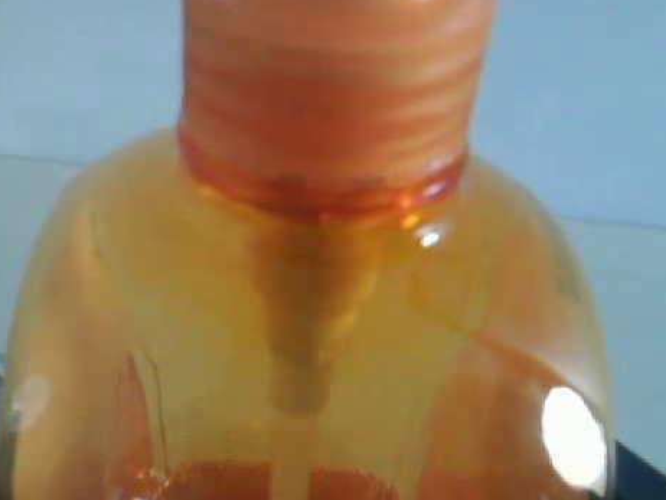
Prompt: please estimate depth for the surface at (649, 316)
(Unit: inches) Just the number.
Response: 16.7

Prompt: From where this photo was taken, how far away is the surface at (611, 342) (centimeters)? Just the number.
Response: 39.9

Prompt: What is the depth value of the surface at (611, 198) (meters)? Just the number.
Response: 0.459

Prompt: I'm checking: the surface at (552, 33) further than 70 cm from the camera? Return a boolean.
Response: false

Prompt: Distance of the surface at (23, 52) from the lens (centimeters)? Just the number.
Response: 34.3

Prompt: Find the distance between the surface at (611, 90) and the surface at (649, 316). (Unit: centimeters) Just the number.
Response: 13.2

